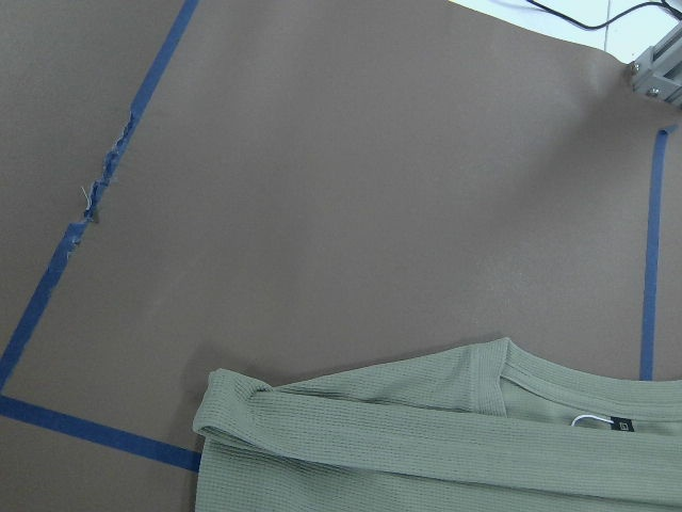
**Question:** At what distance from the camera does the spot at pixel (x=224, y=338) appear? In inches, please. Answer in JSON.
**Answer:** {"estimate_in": 12.1}

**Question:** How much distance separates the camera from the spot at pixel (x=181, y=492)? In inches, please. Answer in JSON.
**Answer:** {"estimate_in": 11.0}

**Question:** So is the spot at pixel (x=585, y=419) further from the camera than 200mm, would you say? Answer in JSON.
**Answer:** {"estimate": true}

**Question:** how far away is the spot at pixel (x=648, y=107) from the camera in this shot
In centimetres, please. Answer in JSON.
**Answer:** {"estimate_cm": 42.7}

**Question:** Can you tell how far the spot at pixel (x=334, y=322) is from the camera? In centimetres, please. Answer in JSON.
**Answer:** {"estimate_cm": 32.3}

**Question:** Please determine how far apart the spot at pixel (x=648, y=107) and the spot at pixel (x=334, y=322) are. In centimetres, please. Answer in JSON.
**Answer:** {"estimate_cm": 33.7}

